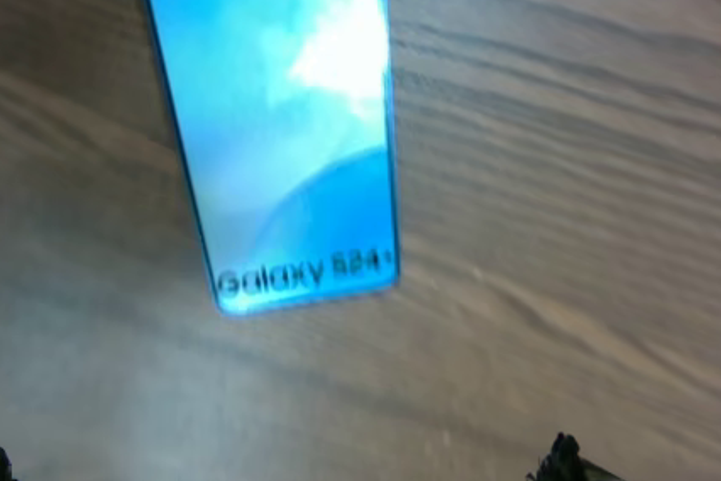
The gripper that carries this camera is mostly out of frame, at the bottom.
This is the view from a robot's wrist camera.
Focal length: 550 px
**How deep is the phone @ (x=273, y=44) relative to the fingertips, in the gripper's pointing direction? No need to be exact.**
~5 inches

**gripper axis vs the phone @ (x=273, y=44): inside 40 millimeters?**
No

